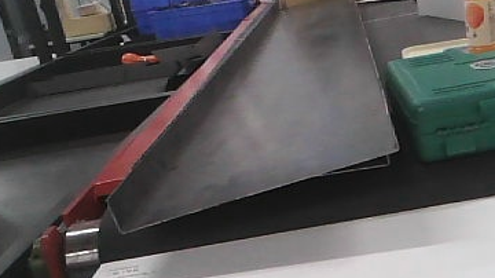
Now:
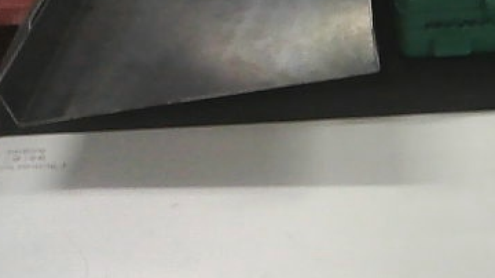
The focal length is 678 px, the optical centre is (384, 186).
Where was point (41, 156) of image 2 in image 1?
[135, 269]
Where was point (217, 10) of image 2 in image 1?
[272, 150]
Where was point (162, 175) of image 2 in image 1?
[233, 265]
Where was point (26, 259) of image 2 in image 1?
out of view
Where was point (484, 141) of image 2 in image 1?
out of view
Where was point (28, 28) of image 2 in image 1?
[128, 173]
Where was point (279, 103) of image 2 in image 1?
[325, 210]
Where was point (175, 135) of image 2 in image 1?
[242, 242]
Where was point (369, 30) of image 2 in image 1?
[388, 126]
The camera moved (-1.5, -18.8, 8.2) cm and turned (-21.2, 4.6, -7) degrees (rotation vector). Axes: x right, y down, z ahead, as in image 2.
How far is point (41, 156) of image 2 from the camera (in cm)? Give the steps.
In image 1: (135, 269)
Lens distortion: small
Without the rotation = (135, 269) rotated by (21.2, -4.6, 7) degrees = (68, -24)
Disparity in y = -24 - 156 = -180 px
Pixels from centre = -24 - 186 = -210 px
Depth = (focal length * move down - pixels from centre * move ahead) / disparity = (678 * (-18.8) - (-210) * 8.2) / (-180) = (-12746.4 - (-1722)) / (-180) = -11024.4 / (-180) = 61.2 cm
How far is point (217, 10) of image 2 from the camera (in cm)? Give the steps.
In image 1: (272, 150)
Lens distortion: small
Without the rotation = (272, 150) rotated by (21.2, -4.6, 7) degrees = (223, -141)
Disparity in y = -141 - 10 = -151 px
Pixels from centre = -141 - 186 = -327 px
Depth = (focal length * move down - pixels from centre * move ahead) / disparity = (678 * (-18.8) - (-327) * 8.2) / (-151) = (-12746.4 - (-2681.4)) / (-151) = -10065 / (-151) = 66.7 cm
